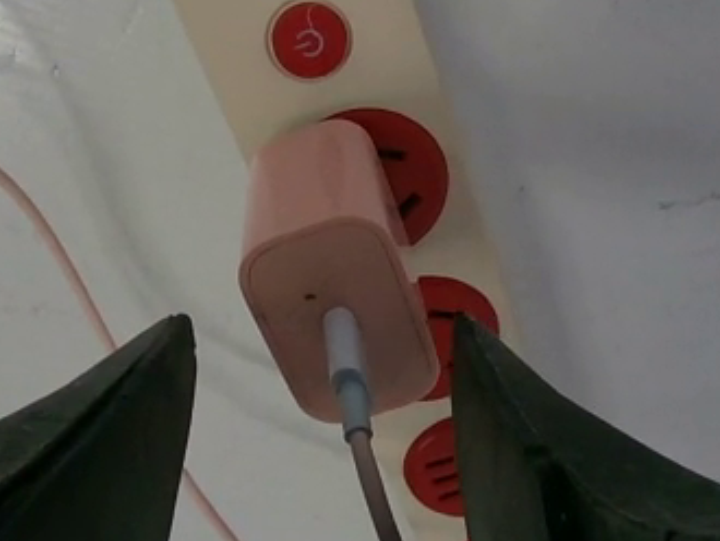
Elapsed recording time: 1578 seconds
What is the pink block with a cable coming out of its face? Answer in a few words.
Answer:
A charger plug
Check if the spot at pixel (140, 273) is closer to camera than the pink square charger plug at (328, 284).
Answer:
no
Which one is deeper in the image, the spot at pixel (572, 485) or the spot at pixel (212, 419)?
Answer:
spot at pixel (212, 419)
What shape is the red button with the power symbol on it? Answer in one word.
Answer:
Round
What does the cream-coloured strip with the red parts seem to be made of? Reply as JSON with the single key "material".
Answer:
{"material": "plastic"}
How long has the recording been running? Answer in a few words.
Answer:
1578 seconds
